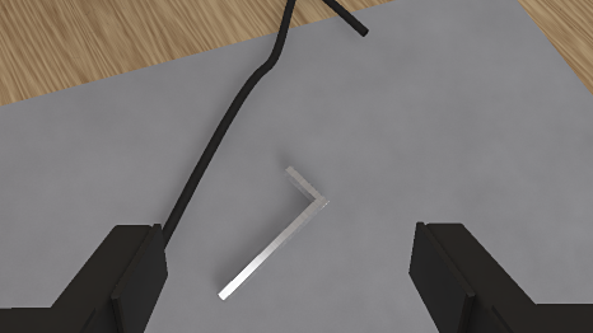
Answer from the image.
| sensor-to-hex key at <278, 238> distance | 7.6 inches |
| proximity winner the spot at pixel <177, 178> vs the spot at pixel <461, 93> | the spot at pixel <177, 178> |
| range to the spot at pixel <440, 4> | 11.0 inches |
| depth reading for the spot at pixel <430, 137> | 9.3 inches |
| depth of the spot at pixel <475, 43> | 10.6 inches |
| lens-to-spot at pixel <101, 226> distance | 7.5 inches |
| the spot at pixel <519, 237> range from camera | 8.6 inches |
